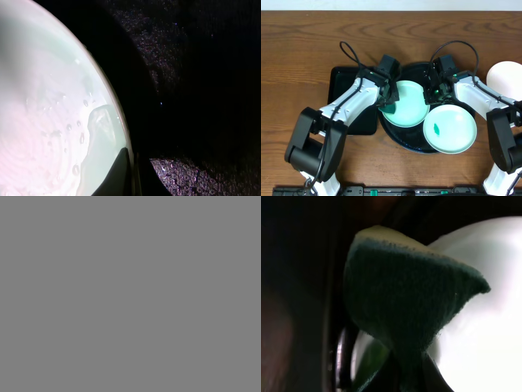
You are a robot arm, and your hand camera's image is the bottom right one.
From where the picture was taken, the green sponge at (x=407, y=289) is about 7.6 centimetres away.
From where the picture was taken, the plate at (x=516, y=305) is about 12.4 centimetres away.
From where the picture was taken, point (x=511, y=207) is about 10.3 centimetres away.
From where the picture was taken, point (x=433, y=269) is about 7.4 centimetres away.
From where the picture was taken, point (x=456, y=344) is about 12.8 centimetres away.
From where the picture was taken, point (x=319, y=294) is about 11.2 centimetres away.
